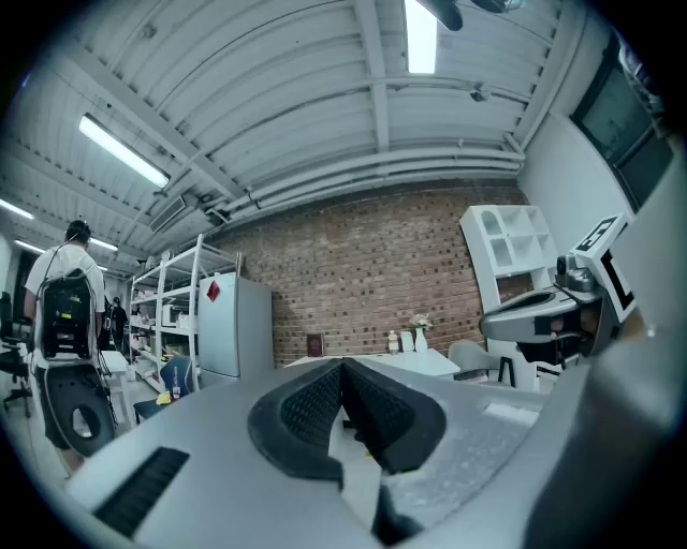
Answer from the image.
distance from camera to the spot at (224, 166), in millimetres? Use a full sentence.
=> The spot at (224, 166) appears at a camera distance of 1529 mm.
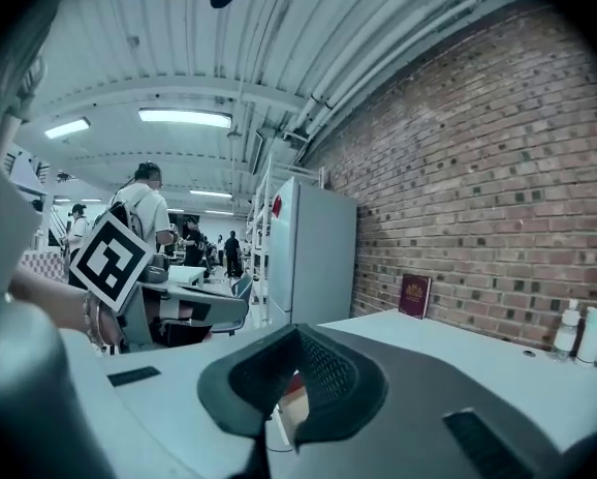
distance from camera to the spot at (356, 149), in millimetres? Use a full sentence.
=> The spot at (356, 149) appears at a camera distance of 1301 mm.
